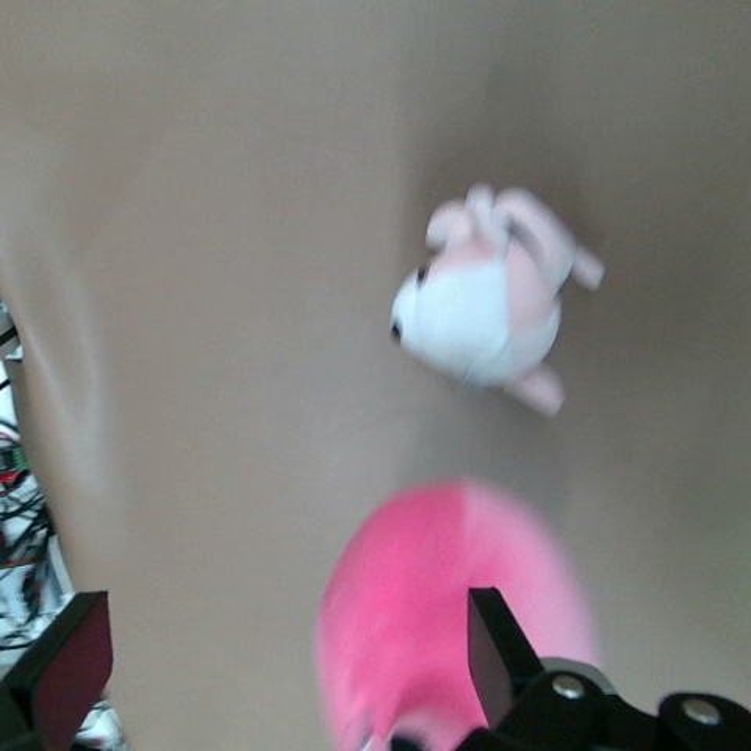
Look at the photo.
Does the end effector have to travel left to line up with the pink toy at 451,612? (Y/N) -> N.
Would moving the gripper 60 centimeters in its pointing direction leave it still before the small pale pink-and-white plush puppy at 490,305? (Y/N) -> N.
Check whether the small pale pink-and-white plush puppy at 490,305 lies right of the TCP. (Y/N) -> Y.
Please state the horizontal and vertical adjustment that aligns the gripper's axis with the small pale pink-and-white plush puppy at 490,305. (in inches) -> Right 4.6 inches, up 3.1 inches.
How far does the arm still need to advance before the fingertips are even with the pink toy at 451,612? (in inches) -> 4.7 inches.
